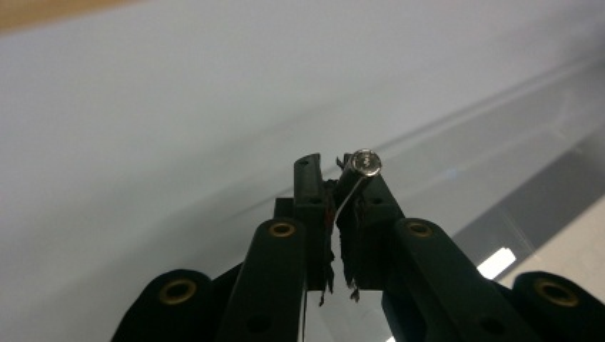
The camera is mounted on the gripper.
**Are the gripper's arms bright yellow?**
No, they are black.

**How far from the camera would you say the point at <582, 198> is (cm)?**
19.8 cm

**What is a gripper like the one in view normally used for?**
It is used to grasp and hold objects so they can be picked up or moved.

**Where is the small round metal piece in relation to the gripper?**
It is at the tips of the gripper's jaws, beside the right-hand one.

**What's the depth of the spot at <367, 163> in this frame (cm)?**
8.3 cm

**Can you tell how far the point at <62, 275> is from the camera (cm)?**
13.9 cm

